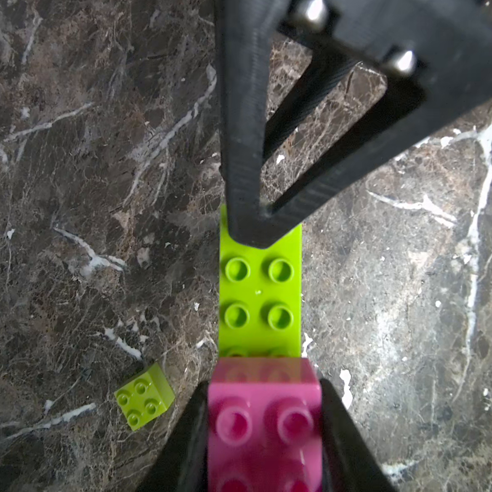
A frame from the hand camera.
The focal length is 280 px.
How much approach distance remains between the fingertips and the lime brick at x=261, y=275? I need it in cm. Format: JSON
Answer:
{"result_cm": 2.6}
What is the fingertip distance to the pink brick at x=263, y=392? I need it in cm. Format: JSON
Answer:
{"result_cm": 1.9}
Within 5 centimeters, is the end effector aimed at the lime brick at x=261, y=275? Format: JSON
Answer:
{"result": true}
